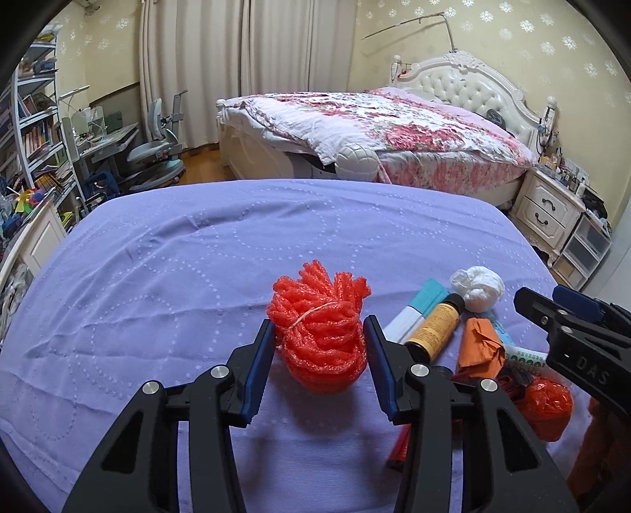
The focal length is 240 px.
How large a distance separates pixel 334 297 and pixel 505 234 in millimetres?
304

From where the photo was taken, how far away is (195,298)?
0.592 feet

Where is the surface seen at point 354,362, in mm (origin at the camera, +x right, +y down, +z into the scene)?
(16, 43, 100)

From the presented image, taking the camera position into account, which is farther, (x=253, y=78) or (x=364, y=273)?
(x=253, y=78)

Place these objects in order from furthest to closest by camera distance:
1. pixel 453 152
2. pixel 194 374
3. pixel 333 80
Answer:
pixel 333 80
pixel 453 152
pixel 194 374

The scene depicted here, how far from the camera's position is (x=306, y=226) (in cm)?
25.6

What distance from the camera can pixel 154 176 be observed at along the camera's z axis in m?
1.64

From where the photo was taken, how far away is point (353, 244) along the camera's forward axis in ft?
0.78

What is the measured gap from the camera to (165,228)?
0.24m

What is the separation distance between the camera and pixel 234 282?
196mm

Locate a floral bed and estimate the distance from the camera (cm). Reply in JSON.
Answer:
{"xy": [394, 126], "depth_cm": 64.2}

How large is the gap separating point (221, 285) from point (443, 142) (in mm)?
801

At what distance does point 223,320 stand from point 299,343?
0.09 m

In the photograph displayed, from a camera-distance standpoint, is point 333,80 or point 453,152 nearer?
point 453,152

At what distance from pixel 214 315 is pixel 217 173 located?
6.602 feet

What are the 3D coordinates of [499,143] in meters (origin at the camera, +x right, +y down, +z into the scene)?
(1.036, -0.697, 0.963)

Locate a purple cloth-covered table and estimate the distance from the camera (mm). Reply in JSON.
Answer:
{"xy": [197, 257], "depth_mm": 215}

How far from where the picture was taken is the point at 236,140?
4.641 feet

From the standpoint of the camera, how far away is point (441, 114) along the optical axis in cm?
136.8

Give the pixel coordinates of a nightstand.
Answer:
(548, 213)
